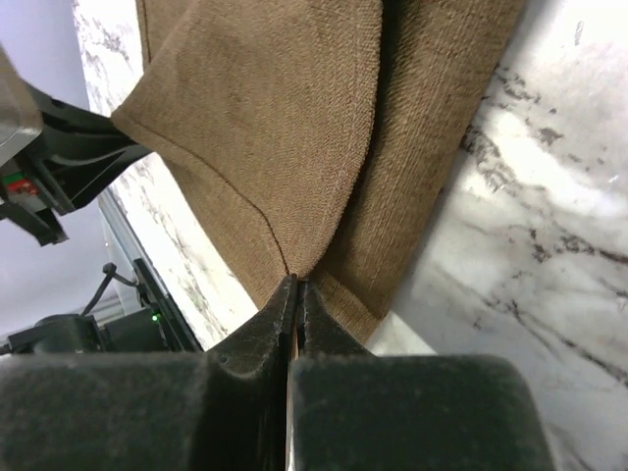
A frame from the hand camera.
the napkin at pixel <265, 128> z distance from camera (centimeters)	16.4
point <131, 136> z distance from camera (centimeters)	23.7
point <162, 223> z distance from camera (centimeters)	36.8
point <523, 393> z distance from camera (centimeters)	3.1
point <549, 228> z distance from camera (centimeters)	9.4
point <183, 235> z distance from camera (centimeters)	32.6
